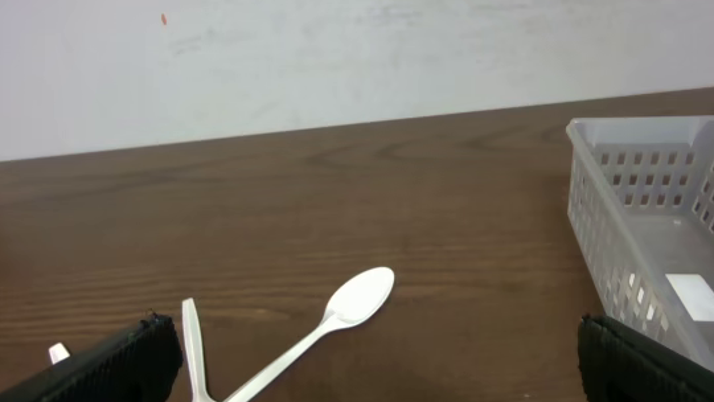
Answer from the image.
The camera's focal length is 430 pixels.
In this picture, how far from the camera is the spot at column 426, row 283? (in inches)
About 13 inches
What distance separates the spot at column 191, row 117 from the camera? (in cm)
About 60 centimetres
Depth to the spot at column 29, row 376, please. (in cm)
About 31 centimetres
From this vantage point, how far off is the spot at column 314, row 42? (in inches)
About 22 inches
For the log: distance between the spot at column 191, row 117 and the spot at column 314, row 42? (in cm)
About 20 centimetres
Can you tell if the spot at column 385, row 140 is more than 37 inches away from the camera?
No
